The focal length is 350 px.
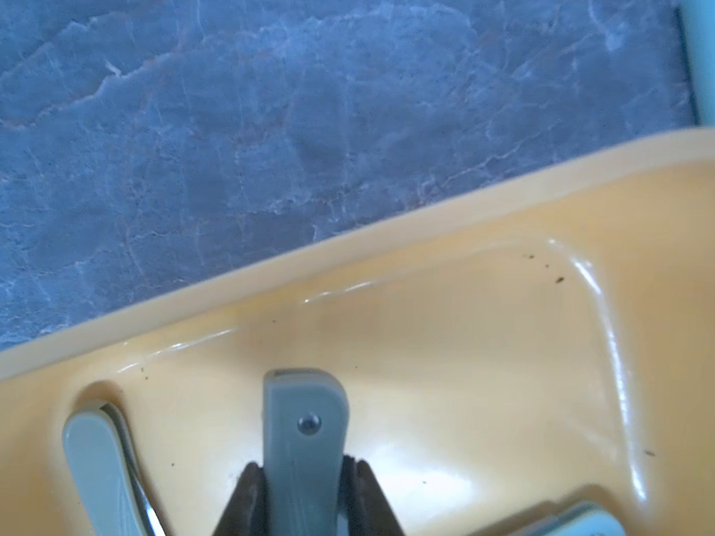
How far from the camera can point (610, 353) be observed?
146 millimetres

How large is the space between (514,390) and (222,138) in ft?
0.47

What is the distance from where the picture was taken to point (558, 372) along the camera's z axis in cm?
14.4

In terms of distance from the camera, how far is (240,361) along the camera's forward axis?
0.13m

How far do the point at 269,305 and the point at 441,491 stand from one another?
97 mm

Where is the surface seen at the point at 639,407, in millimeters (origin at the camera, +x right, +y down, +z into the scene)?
(105, 50, 149)

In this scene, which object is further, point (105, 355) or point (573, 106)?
point (573, 106)

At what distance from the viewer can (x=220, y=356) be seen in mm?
127

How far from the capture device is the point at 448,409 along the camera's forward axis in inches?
5.51

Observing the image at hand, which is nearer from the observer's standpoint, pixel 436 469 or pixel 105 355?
pixel 105 355

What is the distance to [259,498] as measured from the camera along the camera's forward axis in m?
0.08

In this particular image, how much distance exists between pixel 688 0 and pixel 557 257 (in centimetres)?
8.9

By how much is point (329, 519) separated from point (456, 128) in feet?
0.41

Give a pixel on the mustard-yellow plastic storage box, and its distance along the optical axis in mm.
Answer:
(454, 369), 139 mm

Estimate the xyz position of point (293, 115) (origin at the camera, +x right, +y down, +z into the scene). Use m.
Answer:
(-0.025, -0.053, 0.128)

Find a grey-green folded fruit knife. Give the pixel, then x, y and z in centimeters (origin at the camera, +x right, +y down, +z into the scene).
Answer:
(302,413), at (-1.3, 3.2, 7.8)

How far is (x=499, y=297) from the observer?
140 mm

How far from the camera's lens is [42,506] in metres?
0.12
